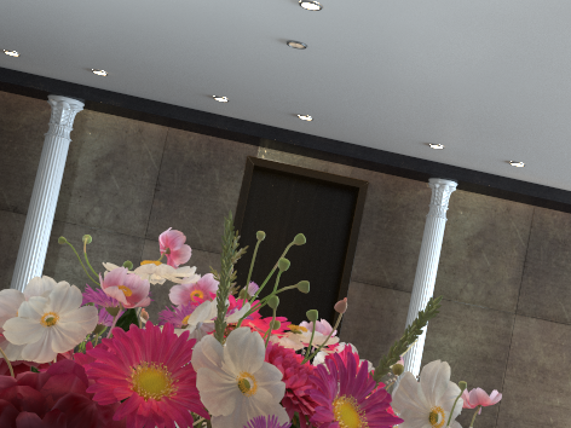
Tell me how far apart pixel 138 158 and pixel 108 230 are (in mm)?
603

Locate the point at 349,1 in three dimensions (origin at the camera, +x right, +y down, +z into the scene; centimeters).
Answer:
(29, -97, 493)

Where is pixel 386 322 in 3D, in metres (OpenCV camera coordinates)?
(0.80, 0.86, 8.45)

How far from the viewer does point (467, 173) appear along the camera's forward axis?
26.9 feet

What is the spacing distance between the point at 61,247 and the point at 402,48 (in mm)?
3814

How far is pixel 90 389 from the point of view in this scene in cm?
57

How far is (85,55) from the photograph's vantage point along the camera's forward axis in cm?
705

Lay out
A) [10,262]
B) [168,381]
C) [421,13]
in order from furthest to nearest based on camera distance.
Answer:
[10,262], [421,13], [168,381]

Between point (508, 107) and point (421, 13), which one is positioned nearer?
point (421, 13)

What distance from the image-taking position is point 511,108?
6.18 metres

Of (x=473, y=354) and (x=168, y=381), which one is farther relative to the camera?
(x=473, y=354)

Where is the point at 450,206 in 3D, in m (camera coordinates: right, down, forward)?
(1.33, -0.06, 8.59)

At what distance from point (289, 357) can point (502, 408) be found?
26.6 ft

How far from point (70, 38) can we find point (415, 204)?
3179 mm

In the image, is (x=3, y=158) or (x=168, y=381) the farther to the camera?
(x=3, y=158)

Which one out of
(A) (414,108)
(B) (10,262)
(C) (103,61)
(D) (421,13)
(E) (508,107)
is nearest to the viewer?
(D) (421,13)

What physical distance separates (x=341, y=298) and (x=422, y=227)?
0.86 m

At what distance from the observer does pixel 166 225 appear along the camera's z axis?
8.39m

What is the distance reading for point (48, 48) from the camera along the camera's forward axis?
7094 millimetres

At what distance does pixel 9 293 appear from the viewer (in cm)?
76

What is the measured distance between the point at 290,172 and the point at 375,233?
0.83m

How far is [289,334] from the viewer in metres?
0.73

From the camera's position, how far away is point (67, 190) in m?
8.35
